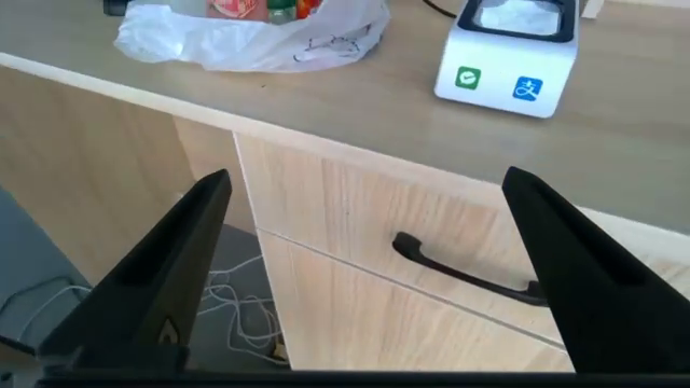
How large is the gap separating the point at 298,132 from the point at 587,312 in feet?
0.76

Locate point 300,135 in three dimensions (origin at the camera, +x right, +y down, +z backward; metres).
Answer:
(-0.034, -0.047, -0.278)

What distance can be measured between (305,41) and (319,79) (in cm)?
3.6

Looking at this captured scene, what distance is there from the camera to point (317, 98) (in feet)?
1.05

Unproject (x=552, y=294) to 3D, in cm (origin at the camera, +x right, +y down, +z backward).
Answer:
(5.7, 2.7, -9.5)

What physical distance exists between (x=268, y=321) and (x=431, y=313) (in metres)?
0.86

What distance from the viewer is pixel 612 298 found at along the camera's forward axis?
7.4 centimetres

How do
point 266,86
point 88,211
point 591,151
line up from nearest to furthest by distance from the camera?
point 591,151 → point 266,86 → point 88,211

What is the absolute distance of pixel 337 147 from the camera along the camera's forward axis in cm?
26.8

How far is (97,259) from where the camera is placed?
1.10m

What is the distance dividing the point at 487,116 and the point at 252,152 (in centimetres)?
20.0

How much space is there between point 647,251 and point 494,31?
0.18m

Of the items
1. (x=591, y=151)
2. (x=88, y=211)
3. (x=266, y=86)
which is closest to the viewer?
(x=591, y=151)

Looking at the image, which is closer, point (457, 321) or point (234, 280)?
point (457, 321)

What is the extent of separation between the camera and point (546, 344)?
12.43 inches

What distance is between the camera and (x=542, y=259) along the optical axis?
0.10 metres

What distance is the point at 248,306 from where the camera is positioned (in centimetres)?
113.9

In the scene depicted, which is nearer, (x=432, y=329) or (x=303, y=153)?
(x=303, y=153)

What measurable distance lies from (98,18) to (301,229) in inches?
16.61

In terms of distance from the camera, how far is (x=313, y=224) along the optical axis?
341 millimetres

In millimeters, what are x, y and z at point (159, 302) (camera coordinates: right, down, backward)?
(-37, 22, -71)

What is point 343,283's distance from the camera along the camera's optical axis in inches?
15.42

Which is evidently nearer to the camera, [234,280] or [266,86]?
[266,86]
